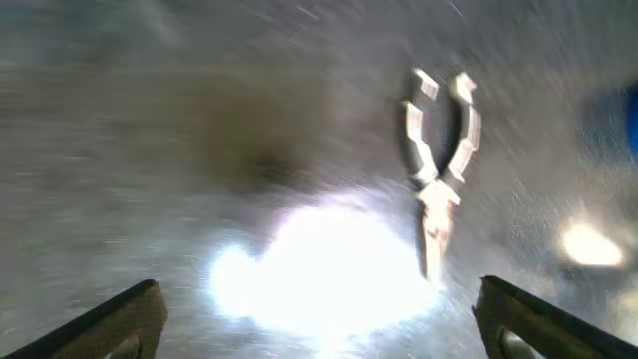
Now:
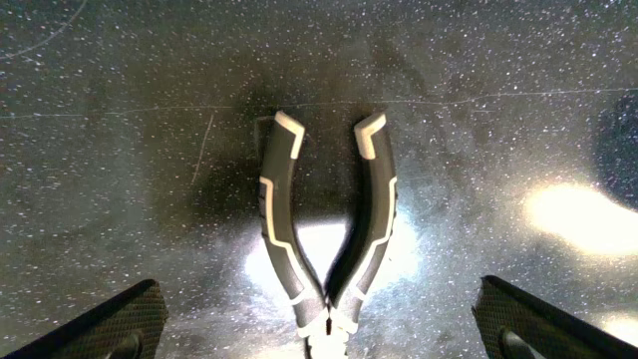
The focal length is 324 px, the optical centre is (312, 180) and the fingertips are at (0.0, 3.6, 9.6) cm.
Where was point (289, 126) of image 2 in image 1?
[419, 73]
